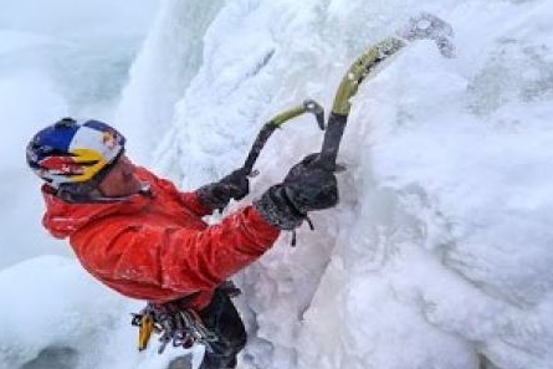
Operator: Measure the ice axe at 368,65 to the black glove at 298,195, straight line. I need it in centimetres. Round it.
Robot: Around 35 cm.
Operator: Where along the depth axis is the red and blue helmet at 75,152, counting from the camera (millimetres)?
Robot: Around 1634 mm.
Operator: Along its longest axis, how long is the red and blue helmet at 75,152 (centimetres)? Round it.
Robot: Around 26 cm.
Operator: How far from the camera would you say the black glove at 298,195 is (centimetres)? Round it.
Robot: Around 144 cm.
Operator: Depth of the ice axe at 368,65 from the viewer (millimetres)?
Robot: Around 1459 mm.
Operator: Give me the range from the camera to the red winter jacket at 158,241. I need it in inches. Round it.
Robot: Around 60 in.
